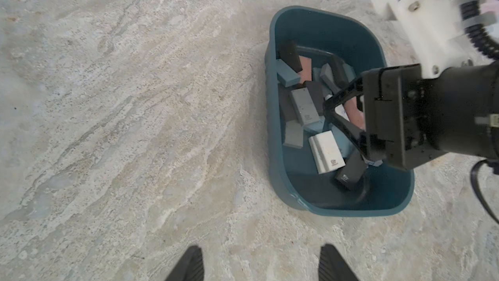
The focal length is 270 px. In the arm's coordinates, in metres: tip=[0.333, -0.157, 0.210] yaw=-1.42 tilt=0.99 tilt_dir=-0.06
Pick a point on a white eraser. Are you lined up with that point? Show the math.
White eraser: at (327, 155)
Spot straight below the gripper: (202, 255)
Error right in the picture ~ 0.136 m
Error up in the picture ~ 0.100 m
Picture right, in the arm's axes = (cos(yaw), sin(yaw)) = (cos(-1.42), sin(-1.42)) = (0.150, -0.989)
Picture up, in the arm's axes = (-sin(yaw), cos(yaw)) = (0.989, 0.150)
Move = error right * picture right + error up * picture up = 0.136 * (0.150, -0.989) + 0.100 * (0.989, 0.150) = (0.119, -0.120) m
New position = tip + move = (0.333, -0.157) + (0.119, -0.120) = (0.452, -0.277) m
Length of the move = sqrt(0.119**2 + (-0.120)**2) = 0.169 m
Lined up (within 0.02 m)? 0.169 >= 0.02, so no
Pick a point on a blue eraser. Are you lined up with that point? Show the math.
Blue eraser: at (287, 76)
Spot straight below the gripper: (202, 255)
Error right in the picture ~ 0.085 m
Error up in the picture ~ 0.190 m
Picture right, in the arm's axes = (cos(yaw), sin(yaw)) = (cos(-1.42), sin(-1.42)) = (0.150, -0.989)
Picture up, in the arm's axes = (-sin(yaw), cos(yaw)) = (0.989, 0.150)
Move = error right * picture right + error up * picture up = 0.085 * (0.150, -0.989) + 0.190 * (0.989, 0.150) = (0.201, -0.056) m
New position = tip + move = (0.333, -0.157) + (0.201, -0.056) = (0.534, -0.213) m
Length of the move = sqrt(0.201**2 + (-0.056)**2) = 0.209 m
Lined up (within 0.02 m)? 0.209 >= 0.02, so no
